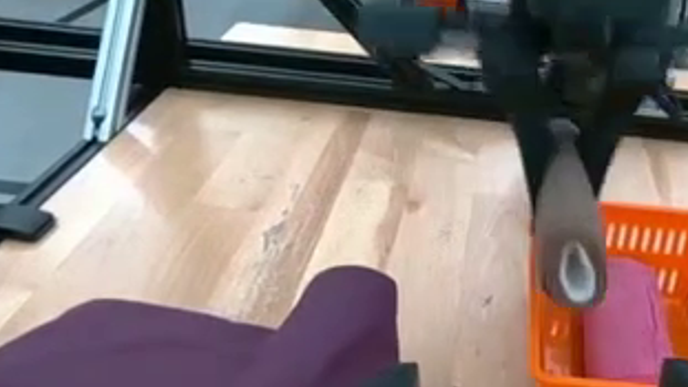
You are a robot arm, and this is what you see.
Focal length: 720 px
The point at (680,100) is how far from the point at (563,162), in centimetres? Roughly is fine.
40 centimetres
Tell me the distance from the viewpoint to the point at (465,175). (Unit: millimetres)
538 millimetres
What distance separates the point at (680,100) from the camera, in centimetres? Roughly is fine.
62 centimetres
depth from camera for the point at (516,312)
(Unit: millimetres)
395 millimetres
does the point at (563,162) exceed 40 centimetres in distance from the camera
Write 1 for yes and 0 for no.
0
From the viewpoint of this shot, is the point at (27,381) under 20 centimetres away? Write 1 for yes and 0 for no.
0
